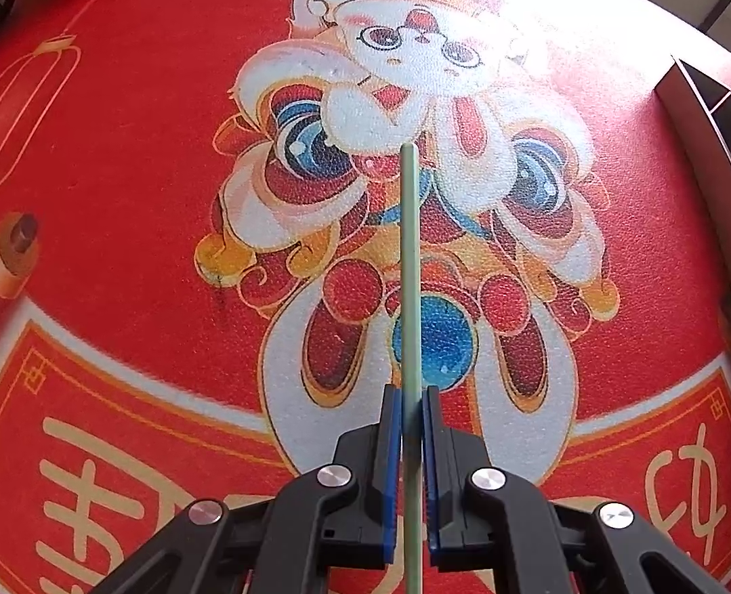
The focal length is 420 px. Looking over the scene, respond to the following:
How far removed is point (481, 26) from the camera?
0.254 metres

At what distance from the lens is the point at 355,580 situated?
4.95 inches

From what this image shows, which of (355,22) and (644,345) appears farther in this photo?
(355,22)

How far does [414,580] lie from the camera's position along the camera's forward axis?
10.7cm

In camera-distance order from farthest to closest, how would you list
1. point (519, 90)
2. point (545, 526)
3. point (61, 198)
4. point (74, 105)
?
point (519, 90), point (74, 105), point (61, 198), point (545, 526)

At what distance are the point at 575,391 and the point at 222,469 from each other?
0.147 meters

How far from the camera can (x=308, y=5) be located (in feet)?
0.775

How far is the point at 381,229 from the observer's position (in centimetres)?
17.8

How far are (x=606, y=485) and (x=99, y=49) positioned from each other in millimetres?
385

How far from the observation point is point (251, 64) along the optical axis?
20.7 centimetres

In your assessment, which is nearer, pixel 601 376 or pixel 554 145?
pixel 601 376

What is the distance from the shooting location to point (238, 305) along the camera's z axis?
0.158 m

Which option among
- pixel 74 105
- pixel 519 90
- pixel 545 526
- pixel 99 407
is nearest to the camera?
pixel 545 526

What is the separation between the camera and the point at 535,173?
0.668 ft

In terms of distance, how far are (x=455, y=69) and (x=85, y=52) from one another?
0.829 feet

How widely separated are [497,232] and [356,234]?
0.066m

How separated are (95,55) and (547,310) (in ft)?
1.029

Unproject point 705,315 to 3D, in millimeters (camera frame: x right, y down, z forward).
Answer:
(201, 13, 188)

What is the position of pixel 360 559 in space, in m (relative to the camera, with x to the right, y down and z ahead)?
(-0.002, 0.050, 0.069)

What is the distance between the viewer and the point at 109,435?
0.132 m

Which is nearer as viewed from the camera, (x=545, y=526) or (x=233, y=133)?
(x=545, y=526)

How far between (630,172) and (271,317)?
0.230m

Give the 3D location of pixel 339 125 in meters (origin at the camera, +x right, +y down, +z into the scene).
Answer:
(-0.014, -0.085, 0.196)
